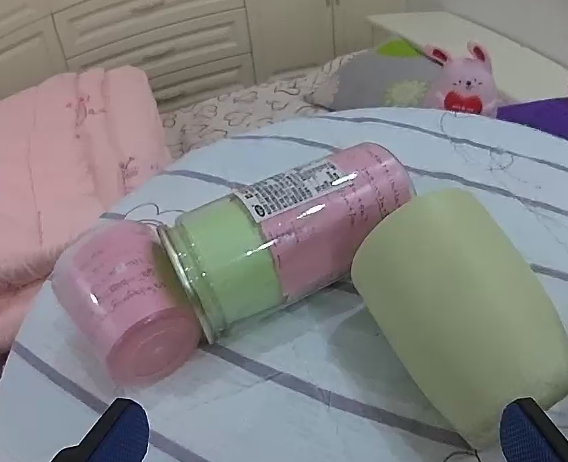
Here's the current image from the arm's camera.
[request] Give an estimate of the distance between the pink cup located at x=130, y=300 and the pale green cup located at x=461, y=308. Roughly is fine.
[reply] 15 centimetres
[request] Check whether the distance from the camera to the pale green cup located at x=461, y=308 is below 30 centimetres.
[reply] Yes
[request] Quick one: depth of the pink cup located at x=130, y=300? Roughly is fine.
[reply] 19 centimetres
[request] For this image, determine the depth of point x=384, y=32. Roughly is fine.
[reply] 149 centimetres
[request] What is the depth value of point x=349, y=20? Roughly is fine.
[reply] 182 centimetres
[request] Checking: how far is point x=259, y=75 from my camera right now? Roughly is fine.
[reply] 188 centimetres
